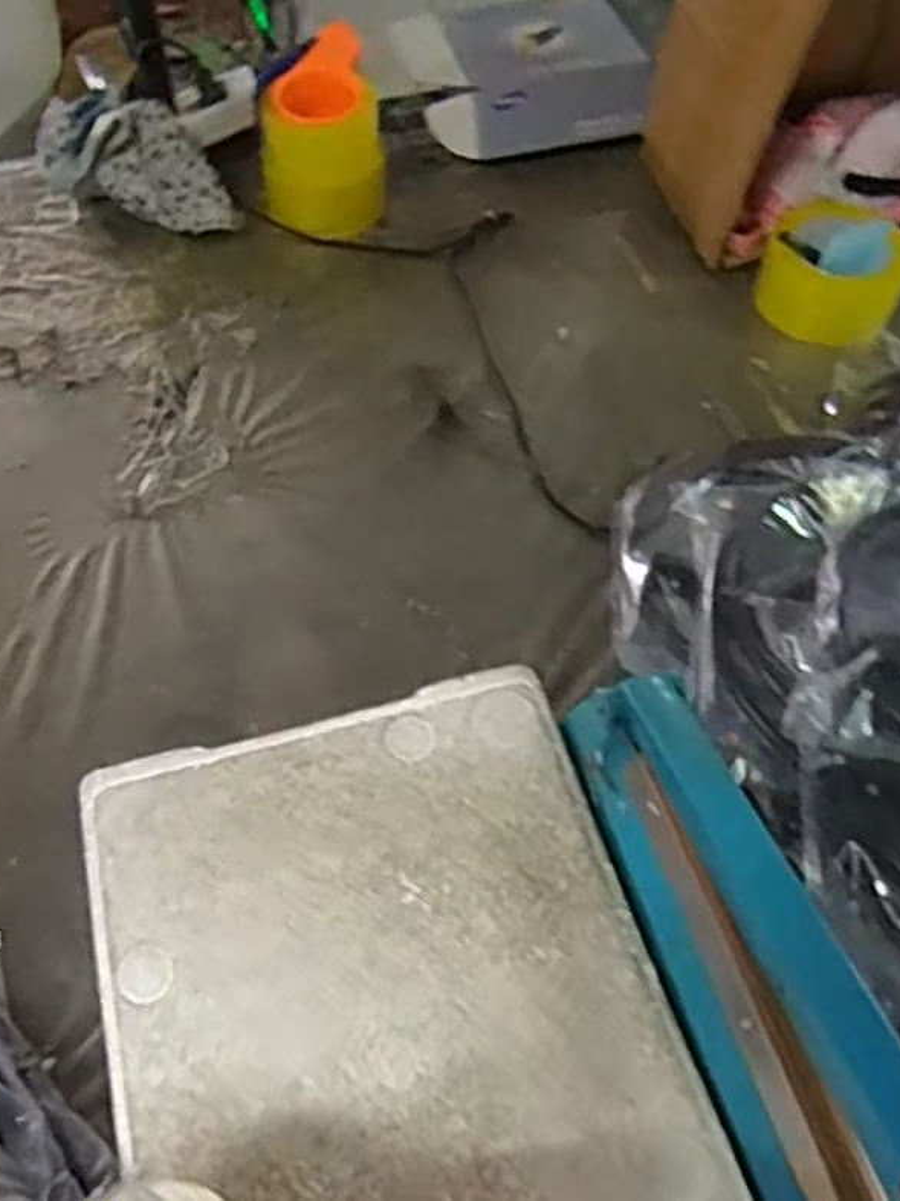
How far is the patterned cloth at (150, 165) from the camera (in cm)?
98.4
